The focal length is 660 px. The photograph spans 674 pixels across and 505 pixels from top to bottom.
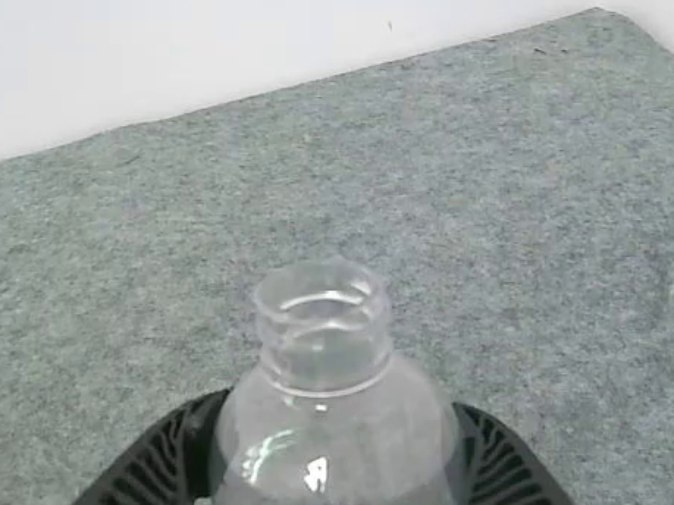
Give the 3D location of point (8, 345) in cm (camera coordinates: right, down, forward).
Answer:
(-15.0, 4.3, 30.4)

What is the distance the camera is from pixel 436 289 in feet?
1.007

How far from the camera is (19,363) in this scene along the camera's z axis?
29.7cm

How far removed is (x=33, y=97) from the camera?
1.289ft

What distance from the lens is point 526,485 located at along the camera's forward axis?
0.320 feet

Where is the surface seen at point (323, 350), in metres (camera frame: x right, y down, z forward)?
(-0.002, 0.016, 0.106)

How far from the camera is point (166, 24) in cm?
39.6

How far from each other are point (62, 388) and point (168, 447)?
0.654 ft

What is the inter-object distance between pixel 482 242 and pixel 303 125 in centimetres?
14.4

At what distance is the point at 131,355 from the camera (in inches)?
11.63

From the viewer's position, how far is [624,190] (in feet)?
1.140

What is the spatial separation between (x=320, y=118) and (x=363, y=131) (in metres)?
0.030

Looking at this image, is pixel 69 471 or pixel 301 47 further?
pixel 301 47

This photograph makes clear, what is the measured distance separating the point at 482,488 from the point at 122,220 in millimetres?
296

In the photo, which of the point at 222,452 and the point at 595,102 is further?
the point at 595,102

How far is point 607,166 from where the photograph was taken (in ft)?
1.187

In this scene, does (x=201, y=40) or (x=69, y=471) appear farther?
(x=201, y=40)
